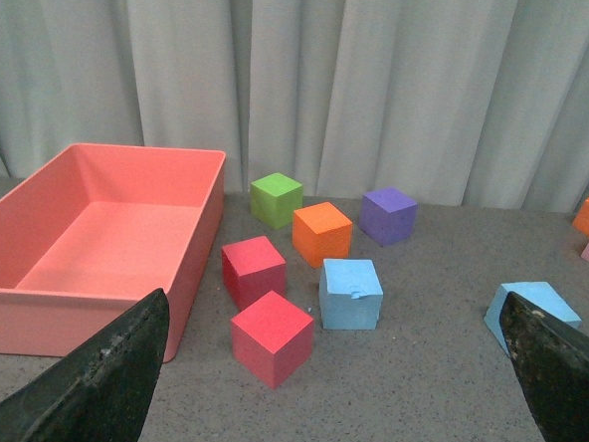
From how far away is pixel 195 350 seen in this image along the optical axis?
1.381 ft

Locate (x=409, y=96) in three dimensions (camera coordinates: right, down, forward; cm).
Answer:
(18.2, -19.8, 63.2)

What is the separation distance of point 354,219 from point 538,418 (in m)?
0.593

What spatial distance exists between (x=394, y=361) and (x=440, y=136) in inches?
15.43

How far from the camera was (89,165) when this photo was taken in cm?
63.0

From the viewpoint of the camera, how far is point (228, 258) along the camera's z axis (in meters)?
0.464

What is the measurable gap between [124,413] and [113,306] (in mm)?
295

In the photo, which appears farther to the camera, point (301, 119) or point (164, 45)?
point (301, 119)

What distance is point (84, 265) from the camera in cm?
52.8

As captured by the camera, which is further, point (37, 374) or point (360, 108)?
point (360, 108)

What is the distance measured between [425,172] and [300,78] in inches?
10.49

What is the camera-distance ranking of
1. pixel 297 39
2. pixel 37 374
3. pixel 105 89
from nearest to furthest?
1. pixel 37 374
2. pixel 297 39
3. pixel 105 89

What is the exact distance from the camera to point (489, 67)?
599 millimetres

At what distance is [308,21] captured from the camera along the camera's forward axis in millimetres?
587

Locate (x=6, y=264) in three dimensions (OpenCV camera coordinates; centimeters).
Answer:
(-34.4, 5.2, 46.9)

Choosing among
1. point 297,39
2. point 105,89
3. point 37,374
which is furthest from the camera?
point 105,89

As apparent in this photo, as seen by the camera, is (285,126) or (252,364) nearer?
(252,364)

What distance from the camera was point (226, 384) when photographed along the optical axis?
387 mm

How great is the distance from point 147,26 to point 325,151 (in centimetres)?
32.8

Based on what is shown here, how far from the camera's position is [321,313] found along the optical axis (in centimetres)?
46.6

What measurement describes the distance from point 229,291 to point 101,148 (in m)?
0.316

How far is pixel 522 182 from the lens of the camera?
694 millimetres

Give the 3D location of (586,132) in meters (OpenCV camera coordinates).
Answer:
(0.485, -0.146, 0.658)
